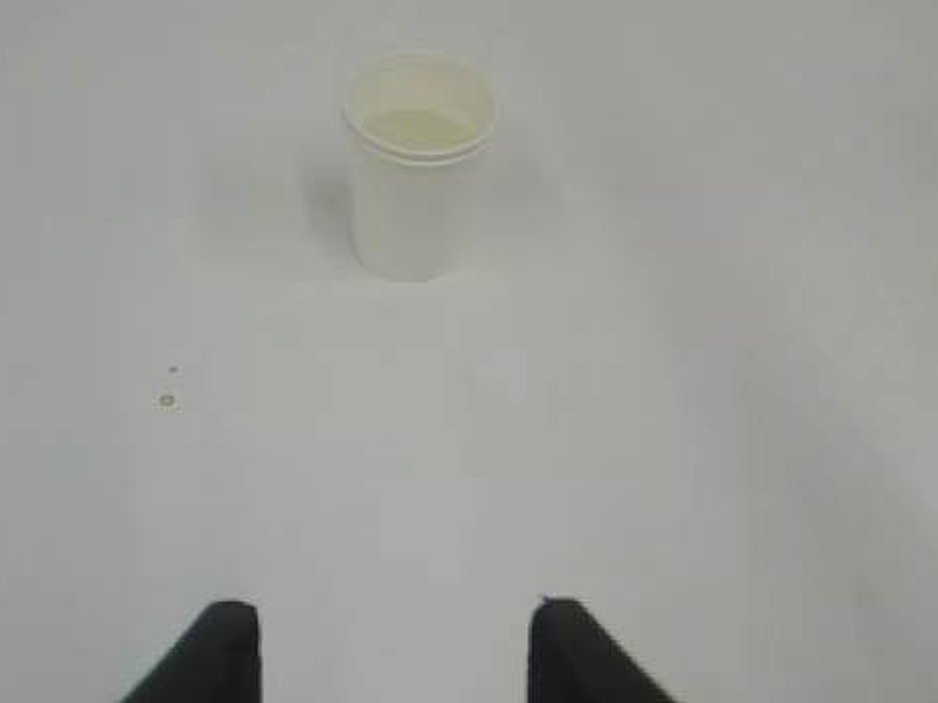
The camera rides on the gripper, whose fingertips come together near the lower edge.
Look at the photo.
the paper cup at column 417, row 169 L/R of the jaws = right
the paper cup at column 417, row 169 approach-axis distance ahead of gripper = 0.34 meters
